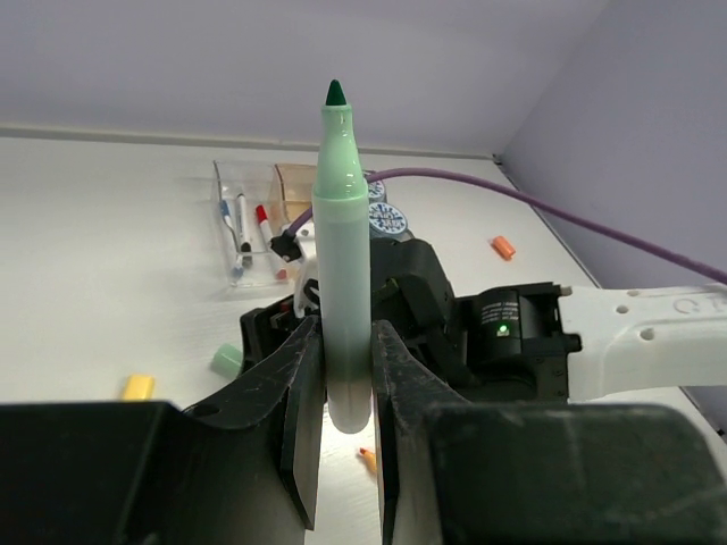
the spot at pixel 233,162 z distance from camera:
0.582 meters
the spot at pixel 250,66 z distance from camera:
0.645 meters
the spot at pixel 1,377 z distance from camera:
0.373 meters
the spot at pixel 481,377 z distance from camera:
0.287 meters
